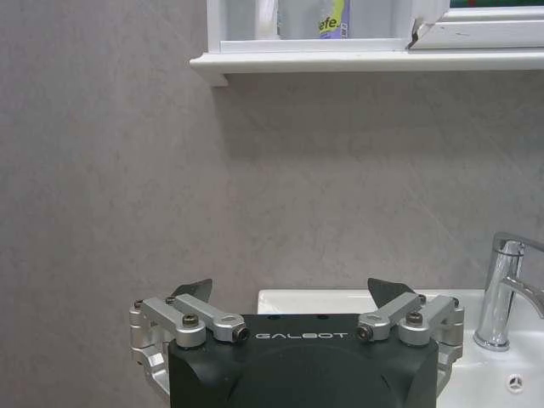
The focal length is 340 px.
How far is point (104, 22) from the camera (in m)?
0.560
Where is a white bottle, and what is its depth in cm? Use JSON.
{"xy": [267, 27], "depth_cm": 47.7}
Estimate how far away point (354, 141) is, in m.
0.572
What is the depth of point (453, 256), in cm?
60.1
